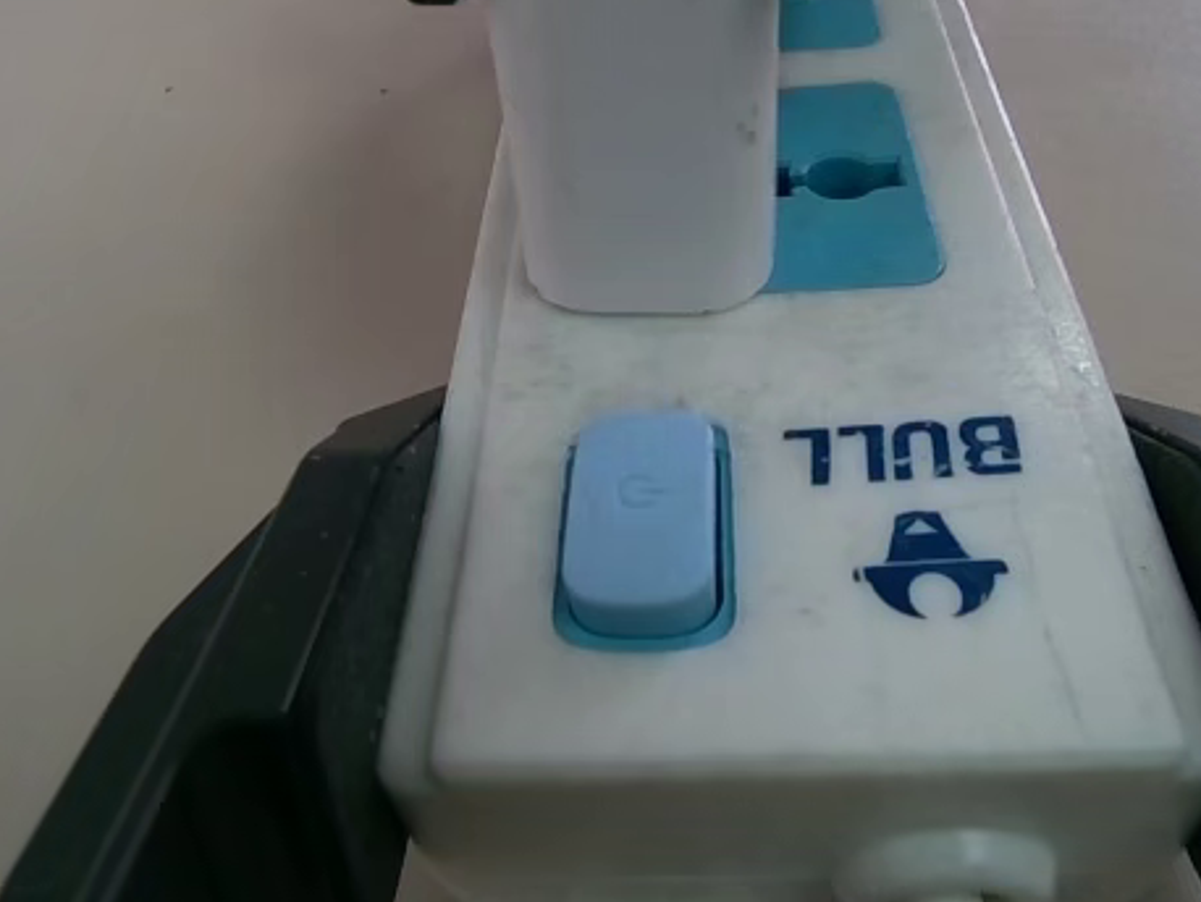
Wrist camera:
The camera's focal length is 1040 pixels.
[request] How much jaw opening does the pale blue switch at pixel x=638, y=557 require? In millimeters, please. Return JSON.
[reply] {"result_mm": 11}
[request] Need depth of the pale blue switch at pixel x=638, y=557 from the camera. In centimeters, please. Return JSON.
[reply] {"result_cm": 7.4}
